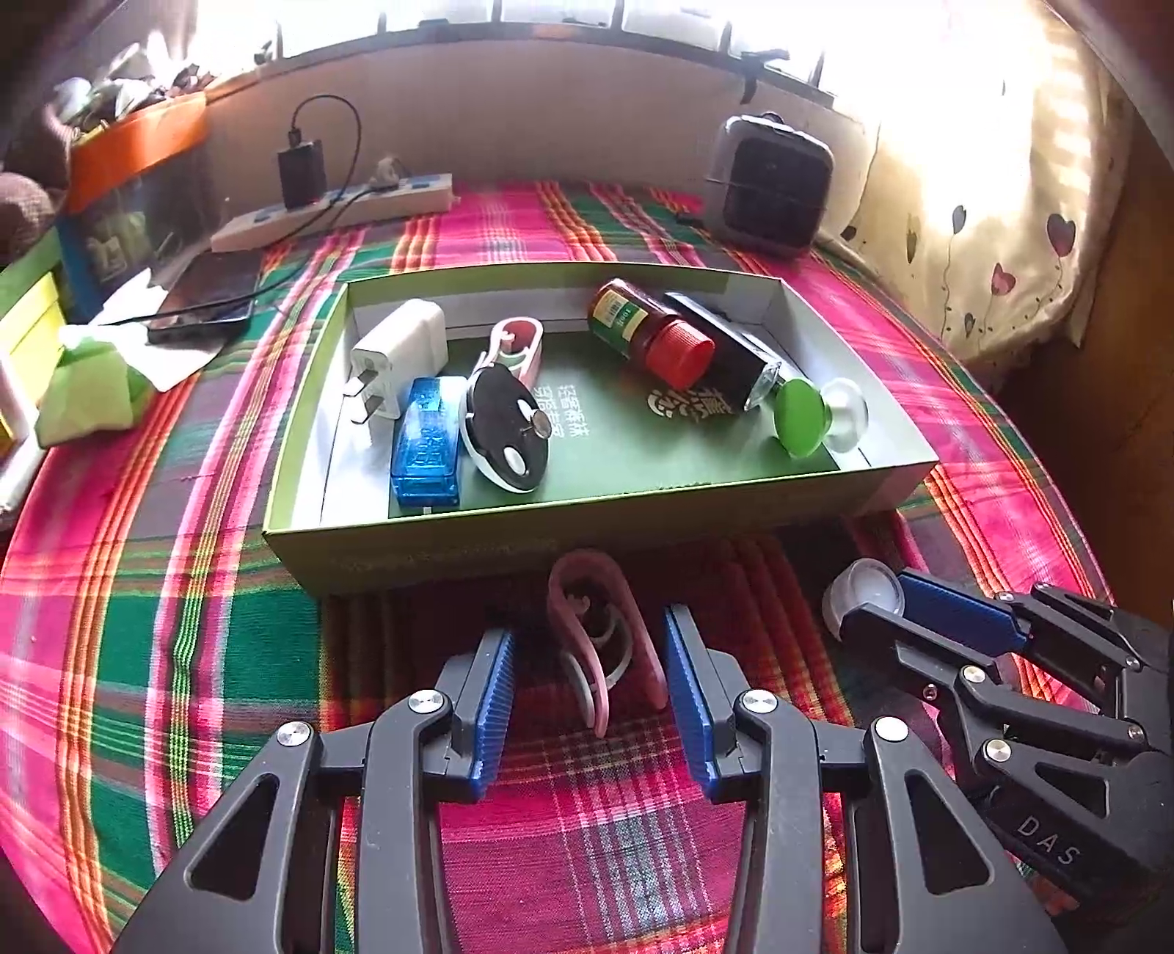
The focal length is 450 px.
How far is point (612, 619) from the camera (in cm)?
12.4
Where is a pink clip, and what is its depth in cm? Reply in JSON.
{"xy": [596, 568], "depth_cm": 12.6}
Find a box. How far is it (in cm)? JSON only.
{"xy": [650, 465], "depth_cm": 16.9}
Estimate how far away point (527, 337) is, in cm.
19.0
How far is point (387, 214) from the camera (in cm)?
32.9
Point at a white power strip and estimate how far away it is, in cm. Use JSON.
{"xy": [422, 194], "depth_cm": 32.5}
